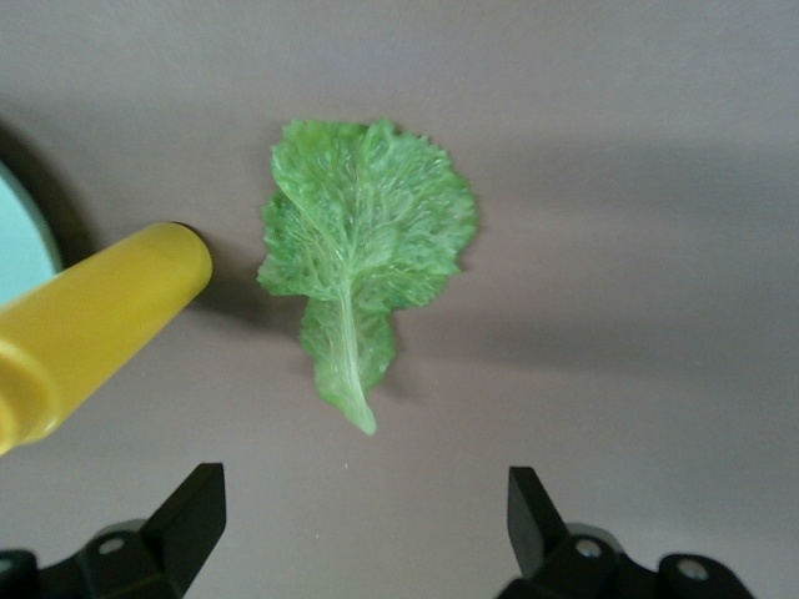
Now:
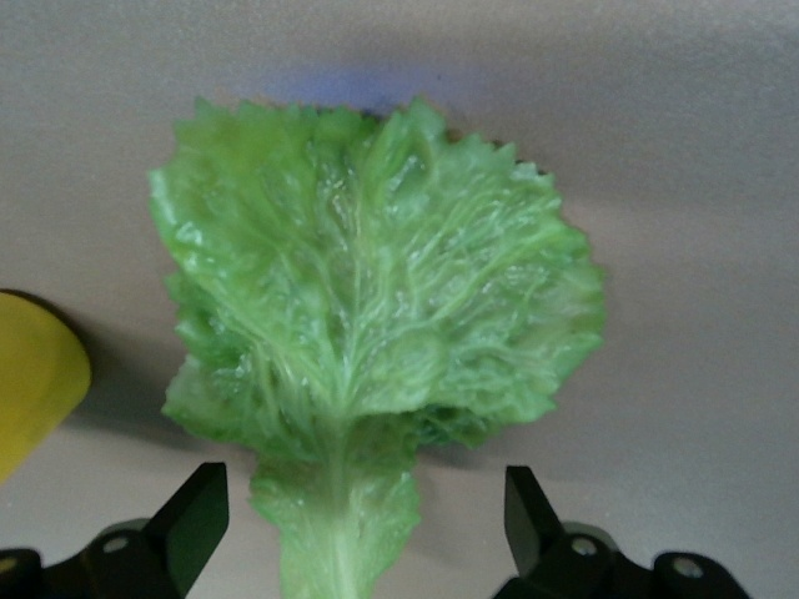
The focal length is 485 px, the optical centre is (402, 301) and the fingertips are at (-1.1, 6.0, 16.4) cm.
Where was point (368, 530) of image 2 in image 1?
[365, 352]
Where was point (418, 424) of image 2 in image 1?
[388, 274]
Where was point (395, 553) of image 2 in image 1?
[381, 372]
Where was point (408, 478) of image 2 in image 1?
[387, 326]
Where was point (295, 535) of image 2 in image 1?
[324, 352]
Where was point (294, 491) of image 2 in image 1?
[323, 323]
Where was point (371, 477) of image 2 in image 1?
[365, 319]
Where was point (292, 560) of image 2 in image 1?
[323, 367]
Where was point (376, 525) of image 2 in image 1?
[369, 350]
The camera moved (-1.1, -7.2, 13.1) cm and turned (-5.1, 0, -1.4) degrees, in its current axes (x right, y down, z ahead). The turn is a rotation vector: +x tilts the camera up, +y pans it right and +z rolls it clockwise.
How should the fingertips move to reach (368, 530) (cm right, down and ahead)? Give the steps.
Match in image 1: (365, 352)
Lens distortion: small
Without the rotation = (365, 352) rotated by (5.1, 0, 1.4) degrees = (364, 308)
Disparity in y = 308 - 530 = -222 px
Pixels from centre = 308 - 301 = 7 px
Depth = (focal length · move down - pixels from centre · move ahead) / disparity = (485 · (-7.2) - 7 · 13.1) / (-222) = (-3492 - 91.7) / (-222) = -3583.7 / (-222) = 16.1 cm
Right of the camera = (x - centre x) · depth / focal length = (368 - 402) · 16.1 / 485 = -1.1 cm
Down from the camera = (y - centre y) · depth / focal length = (530 - 301) · 16.1 / 485 = 7.6 cm
Offset = (right, down, depth) - fingertips = (-1.1, 7.6, 16.1) - (-1.1, 6.0, 16.4) = (0.0, 1.6, -0.3) cm
If I closed now, would that point be between the fingertips? maybe
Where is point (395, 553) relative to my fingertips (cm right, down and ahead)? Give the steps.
Match in image 1: (381, 372)
Lens distortion: small
Without the rotation = (381, 372) rotated by (5.1, 0, 1.4) degrees = (380, 328)
Disparity in y = 328 - 553 = -225 px
Pixels from centre = 328 - 301 = 27 px
Depth = (focal length · move down - pixels from centre · move ahead) / disparity = (485 · (-7.2) - 27 · 13.1) / (-225) = (-3492 - 353.7) / (-225) = -3845.7 / (-225) = 17.1 cm
Right of the camera = (x - centre x) · depth / focal length = (395 - 402) · 17.1 / 485 = -0.2 cm
Down from the camera = (y - centre y) · depth / focal length = (553 - 301) · 17.1 / 485 = 8.9 cm
Offset = (right, down, depth) - fingertips = (-0.2, 8.9, 17.1) - (-1.1, 6.0, 16.4) = (0.9, 2.9, 0.7) cm
If I closed now, would that point be between the fingertips? no
